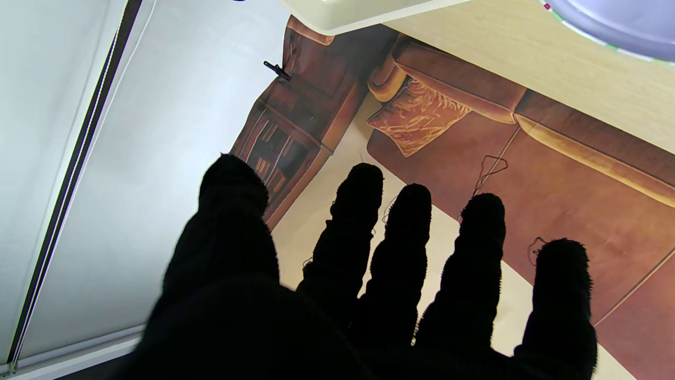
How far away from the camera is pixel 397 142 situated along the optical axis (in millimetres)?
878

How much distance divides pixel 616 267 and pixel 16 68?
1.467 m

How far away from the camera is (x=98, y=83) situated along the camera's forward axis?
2.854 feet

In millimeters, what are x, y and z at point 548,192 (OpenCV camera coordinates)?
(437, 3, 617)

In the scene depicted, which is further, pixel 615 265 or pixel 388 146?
pixel 388 146

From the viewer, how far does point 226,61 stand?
1.039m

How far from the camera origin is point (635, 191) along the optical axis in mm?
523

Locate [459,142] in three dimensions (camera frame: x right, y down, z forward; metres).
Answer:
(0.302, -0.130, 0.762)

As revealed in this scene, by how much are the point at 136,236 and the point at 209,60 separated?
908 millimetres

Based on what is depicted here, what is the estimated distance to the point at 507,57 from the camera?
47.9 centimetres

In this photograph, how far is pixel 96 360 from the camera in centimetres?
170.1

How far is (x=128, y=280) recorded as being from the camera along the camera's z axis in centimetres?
152.1

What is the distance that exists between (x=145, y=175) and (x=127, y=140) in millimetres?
176

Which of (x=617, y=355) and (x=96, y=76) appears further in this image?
(x=96, y=76)

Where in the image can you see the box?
(341,16)

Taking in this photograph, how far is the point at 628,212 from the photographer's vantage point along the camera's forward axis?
1.725 feet

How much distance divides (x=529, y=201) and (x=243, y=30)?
102.9 centimetres

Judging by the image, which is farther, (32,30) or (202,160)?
(202,160)
